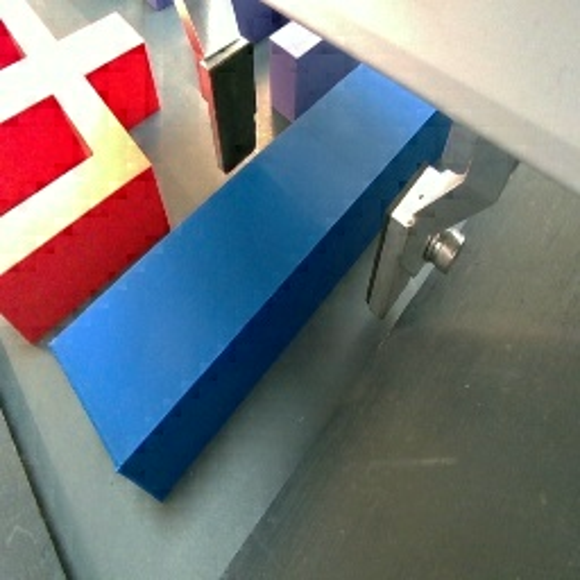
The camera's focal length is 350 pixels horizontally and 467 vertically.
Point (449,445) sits 0.083m from the camera.
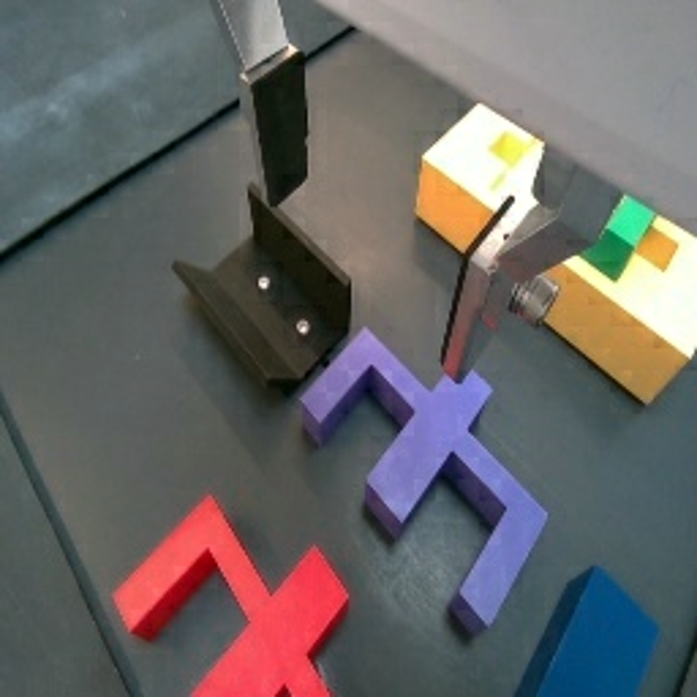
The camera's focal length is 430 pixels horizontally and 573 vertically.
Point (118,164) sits 0.434m from the camera.
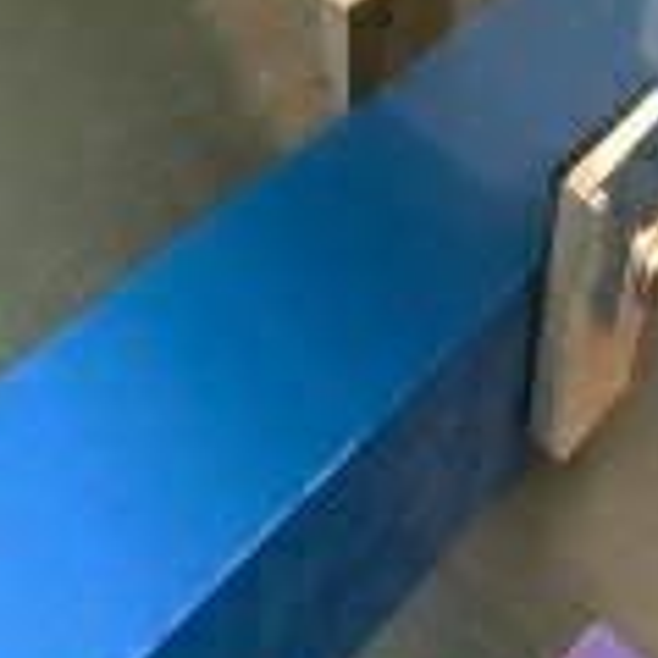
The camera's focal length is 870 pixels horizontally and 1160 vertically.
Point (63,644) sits 0.094m from the camera.
